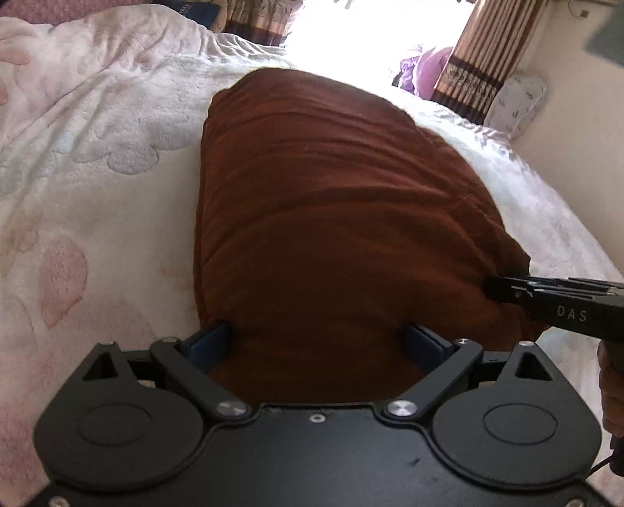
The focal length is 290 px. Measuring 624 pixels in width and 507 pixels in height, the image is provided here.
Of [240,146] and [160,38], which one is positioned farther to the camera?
[160,38]

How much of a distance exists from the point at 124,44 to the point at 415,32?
2.44 m

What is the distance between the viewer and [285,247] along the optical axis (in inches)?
6.07

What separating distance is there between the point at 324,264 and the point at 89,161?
28.8 cm

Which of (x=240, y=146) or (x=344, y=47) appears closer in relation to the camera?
(x=240, y=146)

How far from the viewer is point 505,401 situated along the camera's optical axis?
0.181ft

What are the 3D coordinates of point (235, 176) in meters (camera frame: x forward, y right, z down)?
(0.187, -0.055, -0.053)

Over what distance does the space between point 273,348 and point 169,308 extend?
0.263 feet

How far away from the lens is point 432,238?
0.578 feet

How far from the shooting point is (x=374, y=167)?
0.651 feet

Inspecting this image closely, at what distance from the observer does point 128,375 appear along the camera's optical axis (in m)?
0.07

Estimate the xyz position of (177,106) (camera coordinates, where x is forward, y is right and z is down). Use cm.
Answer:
(39.2, -22.9, -24.4)

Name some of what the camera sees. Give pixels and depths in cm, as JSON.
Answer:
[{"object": "brown garment", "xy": [332, 195], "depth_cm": 16.7}, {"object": "flowered bed cover", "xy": [98, 164], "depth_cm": 23.6}, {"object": "white patterned cushion", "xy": [515, 101], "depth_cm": 162.6}]

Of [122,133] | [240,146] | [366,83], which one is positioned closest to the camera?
[240,146]

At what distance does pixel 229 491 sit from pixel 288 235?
13.1 centimetres

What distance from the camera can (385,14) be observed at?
6.400ft

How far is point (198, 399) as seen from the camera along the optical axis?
2.48 inches

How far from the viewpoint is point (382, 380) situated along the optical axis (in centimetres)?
13.1
